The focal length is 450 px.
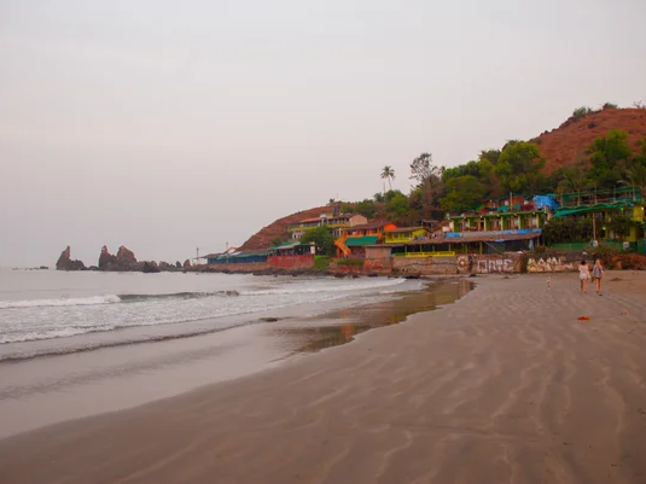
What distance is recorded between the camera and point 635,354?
7.00m

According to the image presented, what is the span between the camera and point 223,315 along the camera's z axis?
63.1 feet

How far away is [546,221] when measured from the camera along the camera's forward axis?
5505cm

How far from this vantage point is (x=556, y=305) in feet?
48.3

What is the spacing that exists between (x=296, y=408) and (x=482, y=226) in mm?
61810

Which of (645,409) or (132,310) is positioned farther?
(132,310)

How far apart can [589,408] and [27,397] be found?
7805 mm

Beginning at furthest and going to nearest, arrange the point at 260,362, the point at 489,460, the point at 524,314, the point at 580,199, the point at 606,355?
the point at 580,199 > the point at 524,314 > the point at 260,362 > the point at 606,355 > the point at 489,460

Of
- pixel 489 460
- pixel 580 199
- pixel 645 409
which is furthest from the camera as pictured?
pixel 580 199

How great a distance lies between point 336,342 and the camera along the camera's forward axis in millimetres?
11071

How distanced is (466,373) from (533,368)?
0.96m

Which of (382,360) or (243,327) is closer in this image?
(382,360)

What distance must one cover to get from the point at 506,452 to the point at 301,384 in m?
3.52

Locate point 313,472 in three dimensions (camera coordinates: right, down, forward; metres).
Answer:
(-0.08, 1.89, 3.69)

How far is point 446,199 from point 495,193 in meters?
8.16

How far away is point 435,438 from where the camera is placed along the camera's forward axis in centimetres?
420

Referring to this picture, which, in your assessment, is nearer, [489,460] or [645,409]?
[489,460]

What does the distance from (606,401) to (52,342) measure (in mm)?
12990

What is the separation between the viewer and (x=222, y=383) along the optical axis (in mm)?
7368

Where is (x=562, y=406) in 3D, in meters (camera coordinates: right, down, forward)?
(2.56, 1.76, 4.85)

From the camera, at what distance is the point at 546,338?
8.89 m

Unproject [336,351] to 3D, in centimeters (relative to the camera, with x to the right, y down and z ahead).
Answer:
(27, 228, 935)

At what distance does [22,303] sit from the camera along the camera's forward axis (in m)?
24.1
